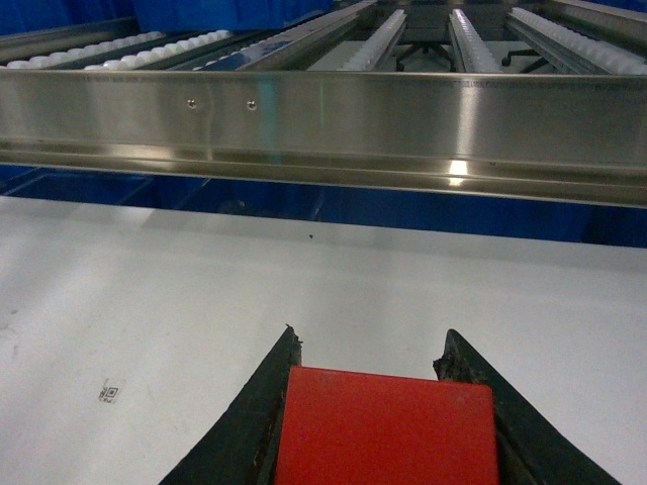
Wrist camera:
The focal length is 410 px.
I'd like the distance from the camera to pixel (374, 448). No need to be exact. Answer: roughly 0.06 meters
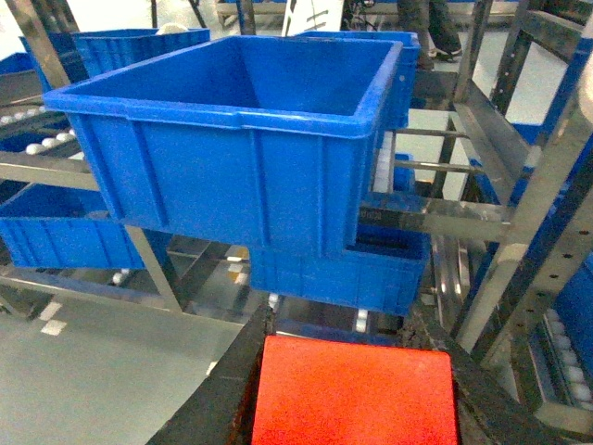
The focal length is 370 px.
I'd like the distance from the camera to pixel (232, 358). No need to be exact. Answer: roughly 0.07 meters
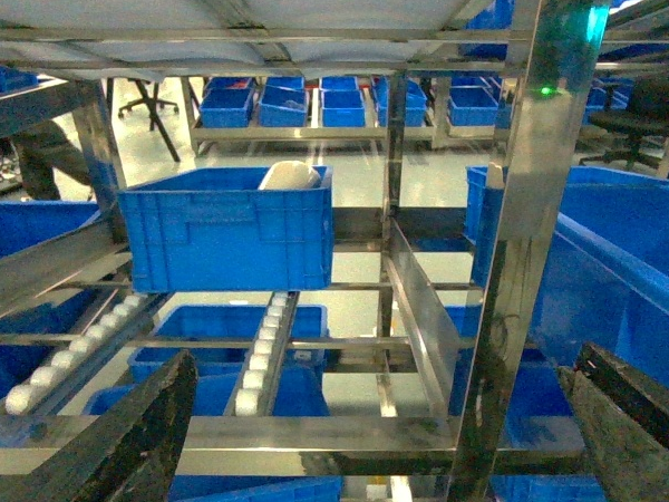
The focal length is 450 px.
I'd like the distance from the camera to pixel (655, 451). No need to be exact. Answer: roughly 0.07 meters
